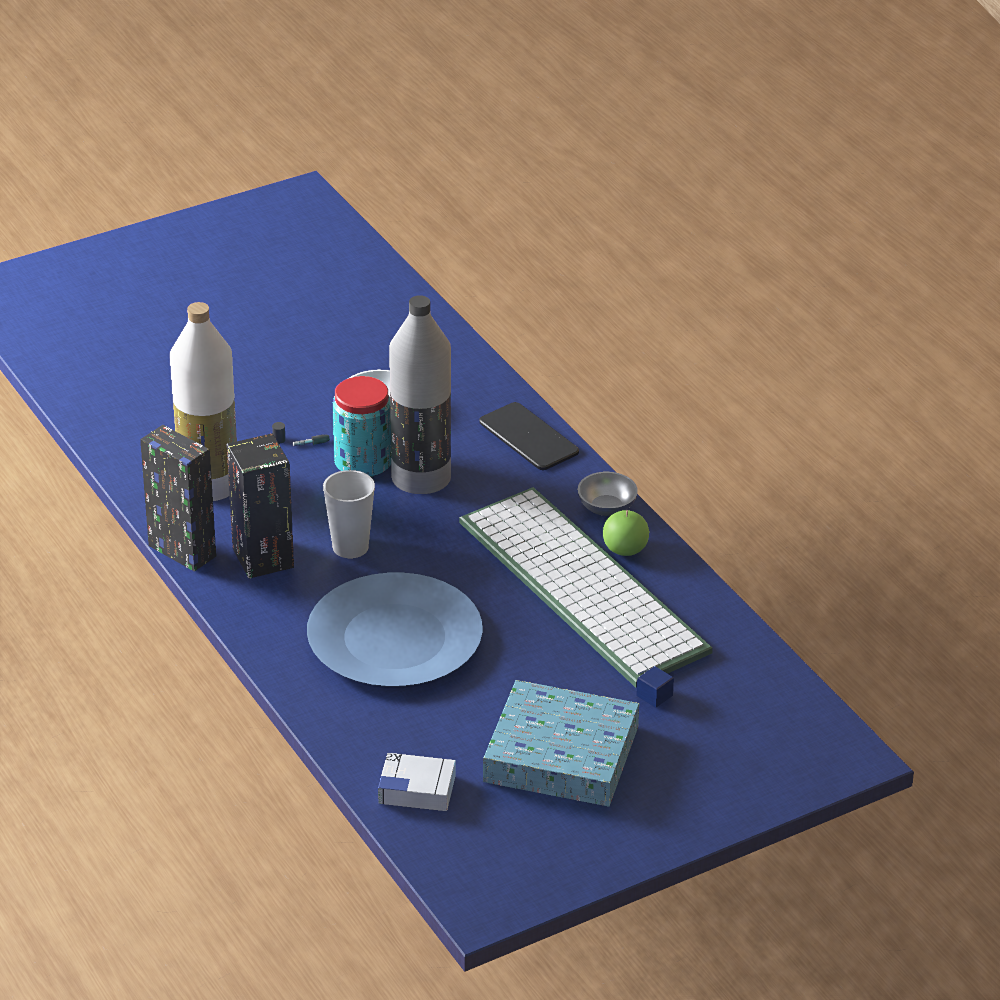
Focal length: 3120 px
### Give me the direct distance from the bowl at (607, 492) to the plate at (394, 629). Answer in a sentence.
A straight line from the bowl at (607, 492) to the plate at (394, 629) would be 0.43 m long.

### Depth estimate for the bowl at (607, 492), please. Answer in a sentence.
Along the camera's viewing axis, the bowl at (607, 492) is 4.56 m out.

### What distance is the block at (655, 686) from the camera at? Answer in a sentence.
The block at (655, 686) is at a depth of 4.18 m.

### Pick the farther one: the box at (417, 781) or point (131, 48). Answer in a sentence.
Of the box at (417, 781) and point (131, 48), the one sitting further away is point (131, 48).

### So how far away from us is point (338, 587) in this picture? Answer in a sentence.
In camera coordinates, point (338, 587) has a depth of 4.37 m.

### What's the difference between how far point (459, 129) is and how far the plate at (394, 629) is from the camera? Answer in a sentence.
Seen from the camera, point (459, 129) lies further off than the plate at (394, 629) by about 2.62 m.

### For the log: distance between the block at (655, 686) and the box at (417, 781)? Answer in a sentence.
The block at (655, 686) and the box at (417, 781) are 0.36 m apart.

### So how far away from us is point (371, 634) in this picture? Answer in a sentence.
The range from the camera to point (371, 634) is 4.31 m.

